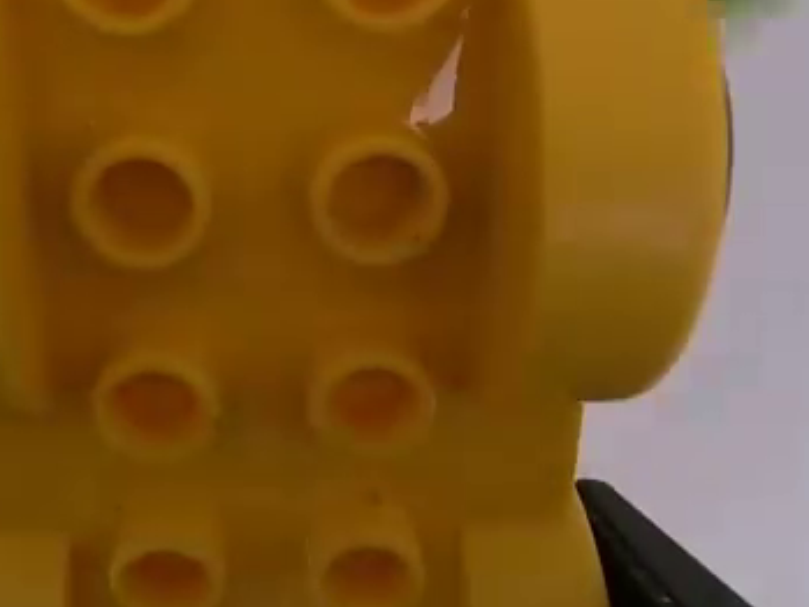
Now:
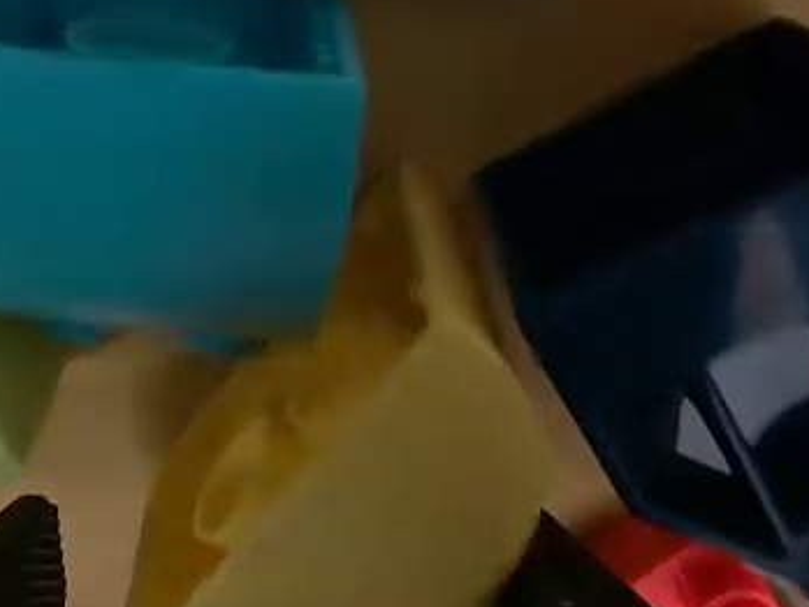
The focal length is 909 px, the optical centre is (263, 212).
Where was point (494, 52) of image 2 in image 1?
out of view
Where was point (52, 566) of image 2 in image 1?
on the gripper
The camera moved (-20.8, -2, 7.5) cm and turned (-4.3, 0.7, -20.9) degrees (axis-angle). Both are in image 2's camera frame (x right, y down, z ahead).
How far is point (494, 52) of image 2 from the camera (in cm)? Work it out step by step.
In image 1: out of view, so can't triangulate
Depth by eye ≈ 8.9 cm
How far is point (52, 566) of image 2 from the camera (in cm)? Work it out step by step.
In image 1: it moves with the camera, so can't triangulate
Depth by eye ≈ 9.1 cm
